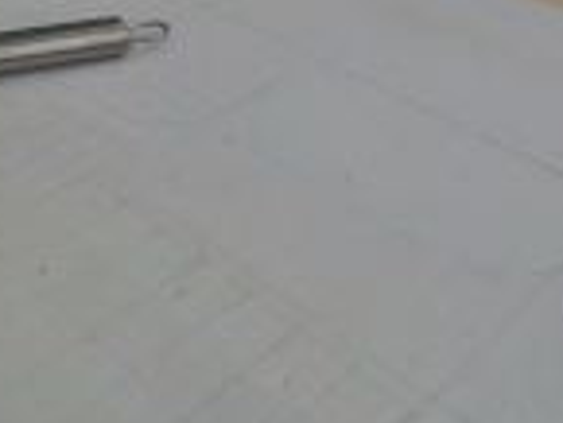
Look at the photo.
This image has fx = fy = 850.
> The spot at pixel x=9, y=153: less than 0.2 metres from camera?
No.
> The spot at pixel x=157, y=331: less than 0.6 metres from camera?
Yes.
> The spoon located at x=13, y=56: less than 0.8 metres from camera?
Yes.
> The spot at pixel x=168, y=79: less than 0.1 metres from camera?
No.
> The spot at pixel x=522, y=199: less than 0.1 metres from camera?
No.
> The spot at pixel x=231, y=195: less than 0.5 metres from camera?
Yes.
